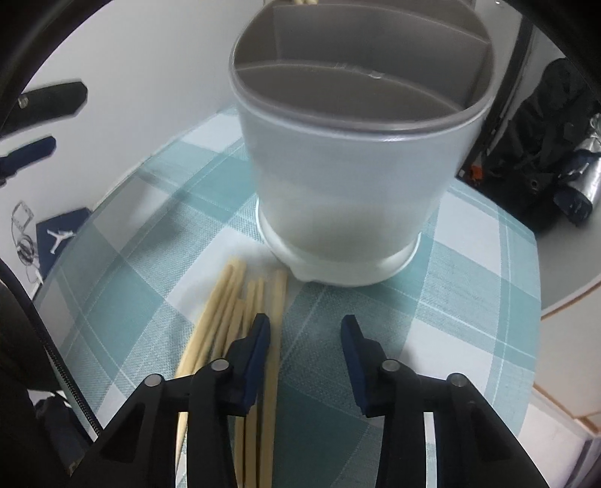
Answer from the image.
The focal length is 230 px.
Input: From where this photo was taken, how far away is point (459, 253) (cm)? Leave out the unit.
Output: 15.4
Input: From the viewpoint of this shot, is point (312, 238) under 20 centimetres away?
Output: Yes.
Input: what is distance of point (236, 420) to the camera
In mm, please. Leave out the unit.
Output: 95
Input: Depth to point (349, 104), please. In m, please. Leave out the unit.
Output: 0.061
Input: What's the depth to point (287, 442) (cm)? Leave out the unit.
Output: 9.2
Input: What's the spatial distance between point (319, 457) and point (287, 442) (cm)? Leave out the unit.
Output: 1.9
